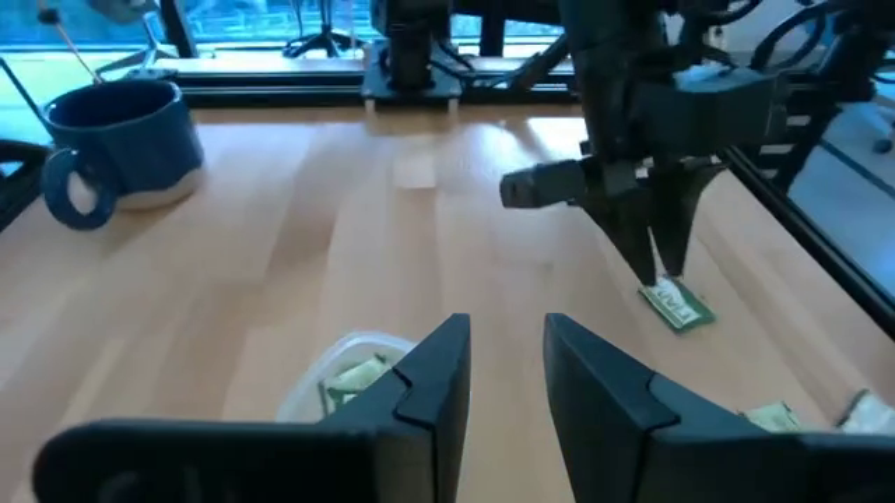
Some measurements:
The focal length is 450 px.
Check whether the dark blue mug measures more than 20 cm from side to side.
No.
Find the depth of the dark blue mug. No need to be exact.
About 37 cm.
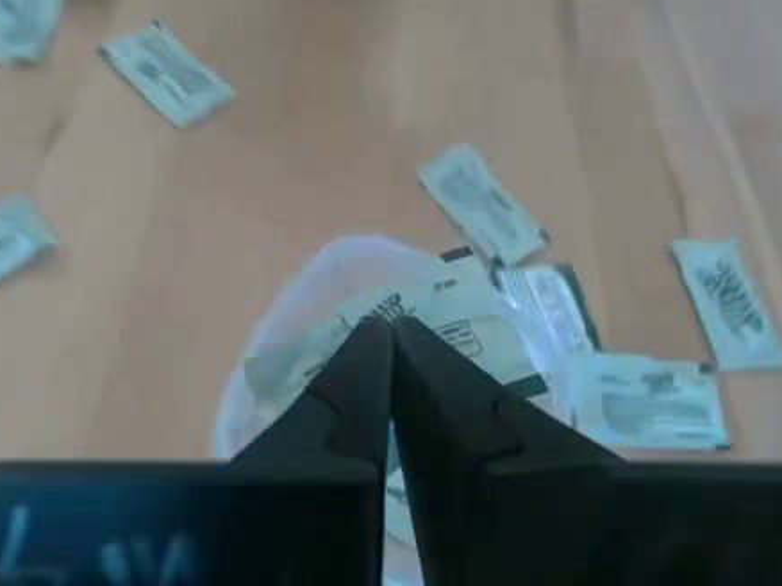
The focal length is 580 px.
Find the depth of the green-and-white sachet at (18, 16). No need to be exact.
About 27 cm.
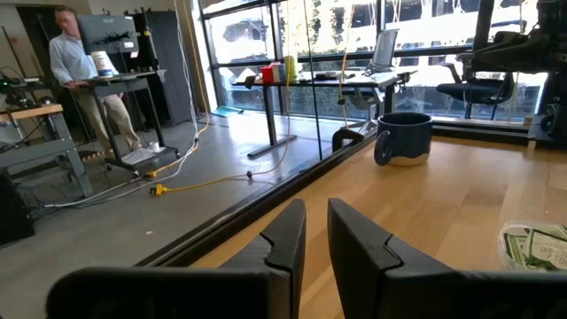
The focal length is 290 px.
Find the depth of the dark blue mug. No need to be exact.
About 55 cm.
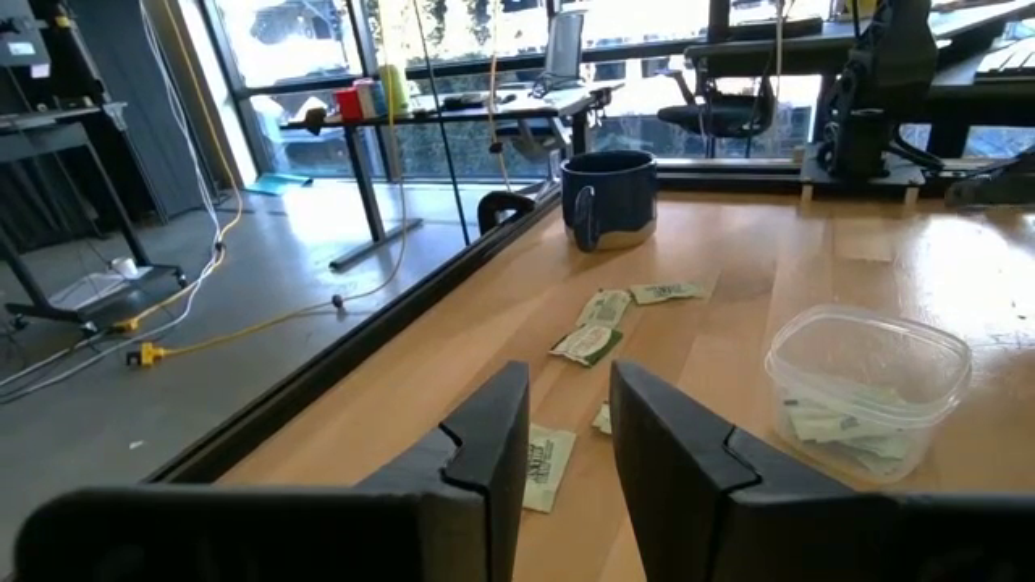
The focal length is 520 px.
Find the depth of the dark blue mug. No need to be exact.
About 53 cm.
